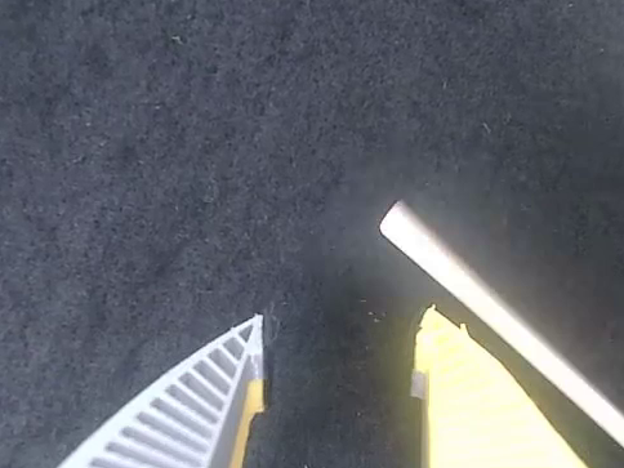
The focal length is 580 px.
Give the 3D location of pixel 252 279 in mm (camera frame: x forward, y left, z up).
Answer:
(153, 16, -12)

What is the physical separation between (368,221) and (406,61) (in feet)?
0.145

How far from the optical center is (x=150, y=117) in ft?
0.498

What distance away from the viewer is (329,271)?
15.5 cm

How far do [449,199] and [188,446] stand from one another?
9.8 centimetres

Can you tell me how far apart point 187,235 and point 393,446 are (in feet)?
0.259

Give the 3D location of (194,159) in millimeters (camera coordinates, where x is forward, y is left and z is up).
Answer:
(153, 30, 19)

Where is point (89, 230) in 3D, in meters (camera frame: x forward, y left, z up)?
(0.150, 0.056, 0.001)

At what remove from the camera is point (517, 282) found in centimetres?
16.0

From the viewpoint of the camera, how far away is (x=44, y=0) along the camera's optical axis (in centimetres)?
15.0

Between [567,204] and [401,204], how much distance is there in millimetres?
47

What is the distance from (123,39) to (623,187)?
14.0cm

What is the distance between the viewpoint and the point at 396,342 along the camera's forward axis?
0.157m

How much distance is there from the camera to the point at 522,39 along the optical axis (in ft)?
0.527

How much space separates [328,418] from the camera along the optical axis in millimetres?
155

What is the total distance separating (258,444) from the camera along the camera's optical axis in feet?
0.501

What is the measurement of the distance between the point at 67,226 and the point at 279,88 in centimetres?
6.4

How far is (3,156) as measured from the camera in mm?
148
